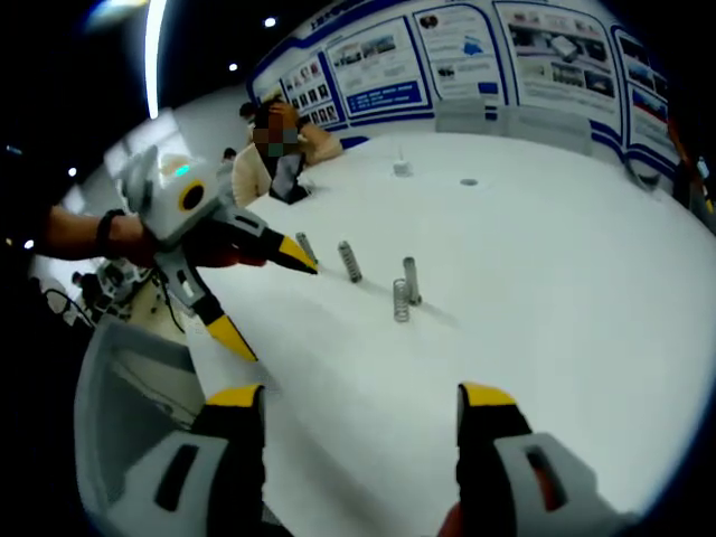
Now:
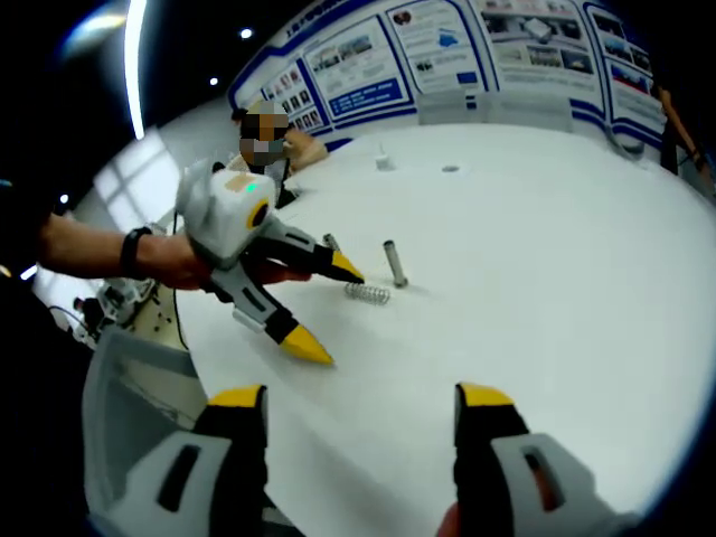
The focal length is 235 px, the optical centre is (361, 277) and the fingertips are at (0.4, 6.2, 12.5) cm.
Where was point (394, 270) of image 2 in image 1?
[410, 287]
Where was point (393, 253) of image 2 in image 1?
[412, 270]
